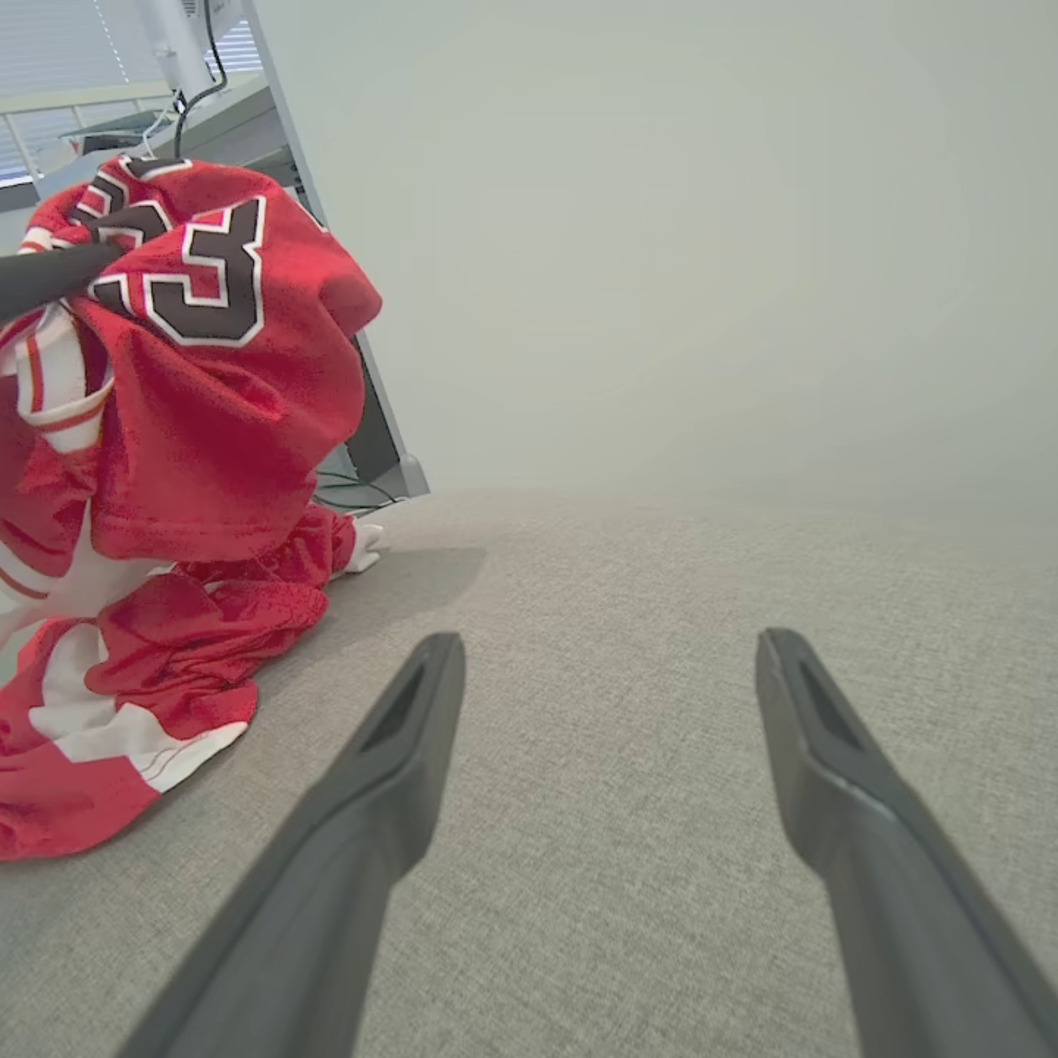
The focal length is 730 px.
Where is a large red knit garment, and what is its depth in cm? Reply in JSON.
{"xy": [165, 401], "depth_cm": 28.1}
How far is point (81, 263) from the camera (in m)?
0.267
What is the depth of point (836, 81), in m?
0.545
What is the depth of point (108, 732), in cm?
28.5
